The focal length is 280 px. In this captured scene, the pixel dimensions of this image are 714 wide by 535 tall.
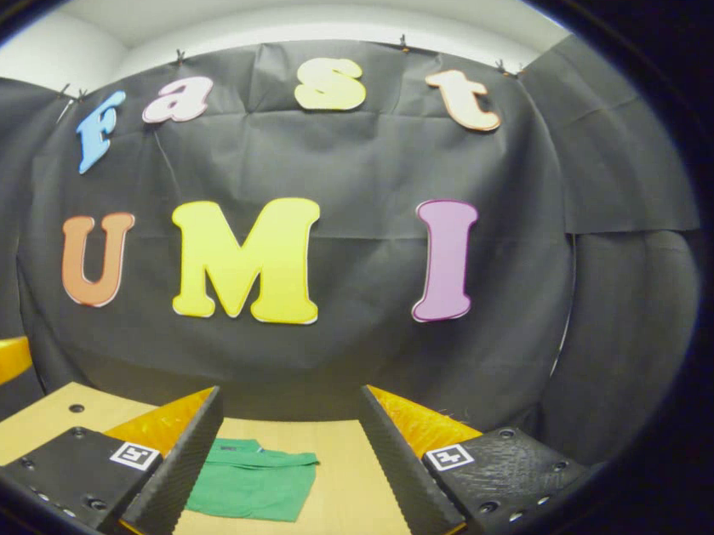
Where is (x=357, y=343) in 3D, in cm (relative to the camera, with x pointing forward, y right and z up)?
(59.1, 0.5, -19.0)

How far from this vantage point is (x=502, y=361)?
62.8 cm

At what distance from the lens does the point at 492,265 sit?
0.624 metres

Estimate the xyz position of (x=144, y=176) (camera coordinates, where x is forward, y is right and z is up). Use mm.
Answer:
(529, -547, 290)

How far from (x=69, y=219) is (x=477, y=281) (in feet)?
3.843

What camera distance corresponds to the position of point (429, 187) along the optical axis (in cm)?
63.8

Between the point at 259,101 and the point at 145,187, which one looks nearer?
the point at 145,187

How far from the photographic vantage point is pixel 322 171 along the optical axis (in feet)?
2.003

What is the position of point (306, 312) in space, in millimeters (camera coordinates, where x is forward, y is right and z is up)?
(572, -105, -110)

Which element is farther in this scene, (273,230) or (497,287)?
(497,287)

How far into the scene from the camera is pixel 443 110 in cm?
67.3

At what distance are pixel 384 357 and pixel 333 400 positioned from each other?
183mm

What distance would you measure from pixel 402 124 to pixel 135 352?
0.995m

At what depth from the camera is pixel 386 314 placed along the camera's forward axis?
1.951 feet

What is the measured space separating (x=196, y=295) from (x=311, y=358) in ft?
1.012

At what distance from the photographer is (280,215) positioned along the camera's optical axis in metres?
0.572

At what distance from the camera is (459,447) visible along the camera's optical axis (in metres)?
0.070

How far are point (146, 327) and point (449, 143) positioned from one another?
0.966m

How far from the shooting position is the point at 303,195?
23.28 inches

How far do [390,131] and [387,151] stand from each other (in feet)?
0.267
